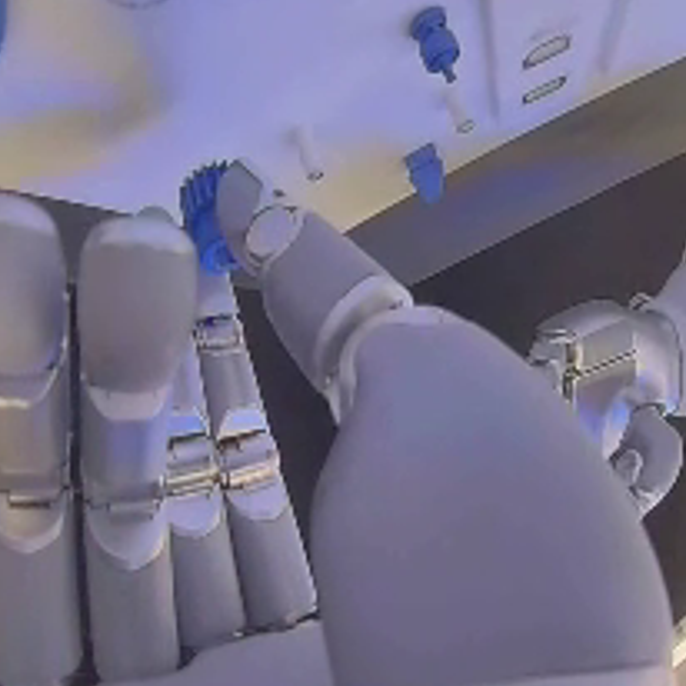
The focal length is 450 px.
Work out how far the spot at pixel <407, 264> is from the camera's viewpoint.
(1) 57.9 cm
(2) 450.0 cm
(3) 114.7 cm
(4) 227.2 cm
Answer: (1) 57.9 cm
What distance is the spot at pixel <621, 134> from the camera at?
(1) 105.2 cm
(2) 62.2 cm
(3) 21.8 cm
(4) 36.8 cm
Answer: (4) 36.8 cm
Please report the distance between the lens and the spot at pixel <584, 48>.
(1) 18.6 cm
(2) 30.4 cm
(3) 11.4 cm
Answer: (1) 18.6 cm
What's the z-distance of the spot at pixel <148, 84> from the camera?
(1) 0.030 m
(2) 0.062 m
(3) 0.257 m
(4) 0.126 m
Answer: (4) 0.126 m
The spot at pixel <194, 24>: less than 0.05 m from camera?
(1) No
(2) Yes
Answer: (1) No
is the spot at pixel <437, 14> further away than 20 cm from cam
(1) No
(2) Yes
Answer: (1) No
